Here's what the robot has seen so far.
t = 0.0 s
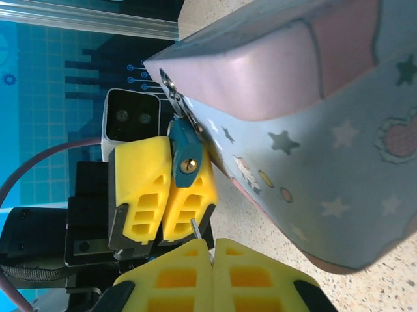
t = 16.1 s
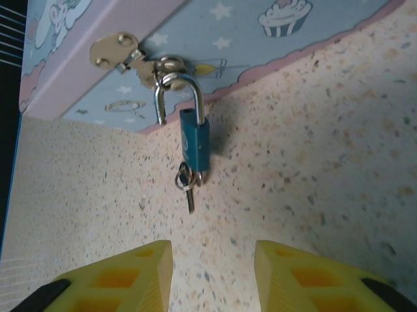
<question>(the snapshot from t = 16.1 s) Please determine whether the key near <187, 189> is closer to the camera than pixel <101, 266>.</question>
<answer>no</answer>
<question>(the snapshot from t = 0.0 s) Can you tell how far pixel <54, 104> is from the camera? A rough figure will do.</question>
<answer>67 centimetres</answer>
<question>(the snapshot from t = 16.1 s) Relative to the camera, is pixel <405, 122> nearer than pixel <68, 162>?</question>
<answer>yes</answer>
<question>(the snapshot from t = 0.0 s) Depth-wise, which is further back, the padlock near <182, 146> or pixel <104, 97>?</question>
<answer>pixel <104, 97></answer>
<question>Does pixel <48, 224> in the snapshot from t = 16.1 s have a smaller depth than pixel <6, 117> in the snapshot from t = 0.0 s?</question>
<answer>yes</answer>
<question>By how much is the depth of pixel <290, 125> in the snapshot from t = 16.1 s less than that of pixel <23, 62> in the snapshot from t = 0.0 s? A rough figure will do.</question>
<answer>54 centimetres</answer>
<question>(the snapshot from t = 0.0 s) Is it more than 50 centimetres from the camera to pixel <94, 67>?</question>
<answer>yes</answer>
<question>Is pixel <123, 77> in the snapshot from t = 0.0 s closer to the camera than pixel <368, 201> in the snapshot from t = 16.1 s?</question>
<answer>no</answer>
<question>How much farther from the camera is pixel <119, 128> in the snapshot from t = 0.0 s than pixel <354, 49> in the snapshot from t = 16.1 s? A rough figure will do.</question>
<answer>10 centimetres</answer>
